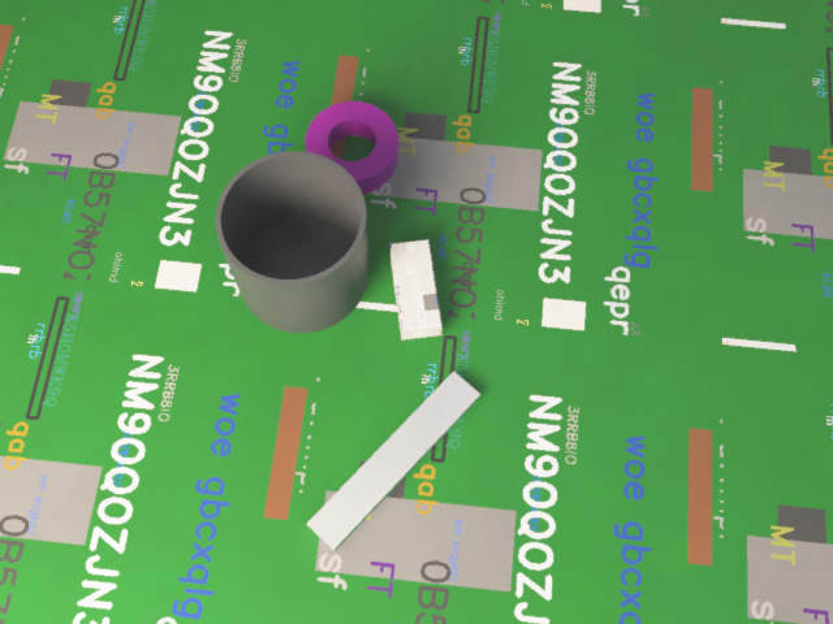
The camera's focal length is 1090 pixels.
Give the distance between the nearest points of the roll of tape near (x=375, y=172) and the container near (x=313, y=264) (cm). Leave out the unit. 2
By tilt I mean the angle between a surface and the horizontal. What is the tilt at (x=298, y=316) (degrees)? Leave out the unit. 89
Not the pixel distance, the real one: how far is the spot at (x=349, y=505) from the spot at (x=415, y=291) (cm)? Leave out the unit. 14
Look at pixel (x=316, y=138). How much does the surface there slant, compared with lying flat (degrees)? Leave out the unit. 0
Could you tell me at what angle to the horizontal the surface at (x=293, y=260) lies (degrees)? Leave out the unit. 0
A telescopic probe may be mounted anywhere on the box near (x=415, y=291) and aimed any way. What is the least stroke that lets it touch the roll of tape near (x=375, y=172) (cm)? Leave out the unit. 5
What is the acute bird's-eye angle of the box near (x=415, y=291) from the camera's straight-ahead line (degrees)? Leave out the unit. 8
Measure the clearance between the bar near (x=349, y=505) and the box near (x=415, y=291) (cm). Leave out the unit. 3
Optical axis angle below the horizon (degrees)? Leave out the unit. 67
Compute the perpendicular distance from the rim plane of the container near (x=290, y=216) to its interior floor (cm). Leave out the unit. 7
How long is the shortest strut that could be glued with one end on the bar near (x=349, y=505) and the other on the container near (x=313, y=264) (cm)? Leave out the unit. 8
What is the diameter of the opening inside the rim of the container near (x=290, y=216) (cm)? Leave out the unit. 8
